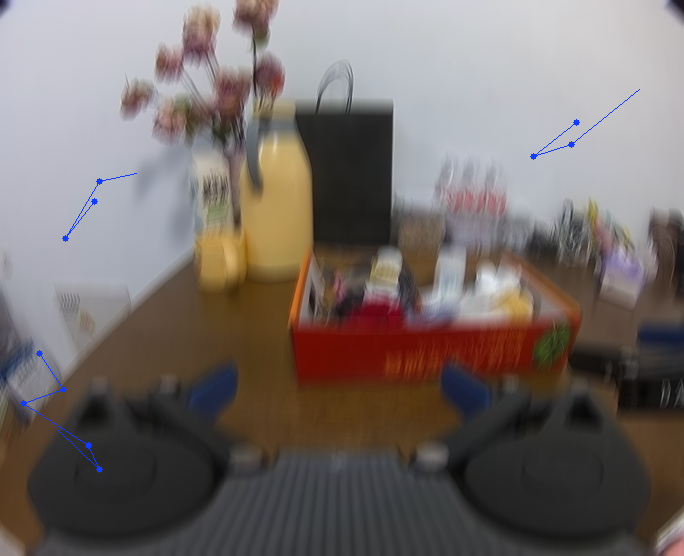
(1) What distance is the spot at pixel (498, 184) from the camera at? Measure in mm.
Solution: 717 millimetres
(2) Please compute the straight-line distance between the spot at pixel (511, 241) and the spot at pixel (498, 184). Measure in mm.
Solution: 154 millimetres
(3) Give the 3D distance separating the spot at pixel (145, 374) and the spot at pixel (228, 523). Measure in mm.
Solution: 339 millimetres
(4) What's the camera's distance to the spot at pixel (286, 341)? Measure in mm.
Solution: 381 millimetres
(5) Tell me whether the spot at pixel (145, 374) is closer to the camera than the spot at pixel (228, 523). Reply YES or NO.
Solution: NO
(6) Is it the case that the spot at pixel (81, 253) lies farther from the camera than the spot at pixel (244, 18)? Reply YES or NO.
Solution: YES
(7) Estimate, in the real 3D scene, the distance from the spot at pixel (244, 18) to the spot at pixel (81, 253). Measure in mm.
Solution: 916 millimetres
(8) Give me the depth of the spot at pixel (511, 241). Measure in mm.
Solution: 758 millimetres
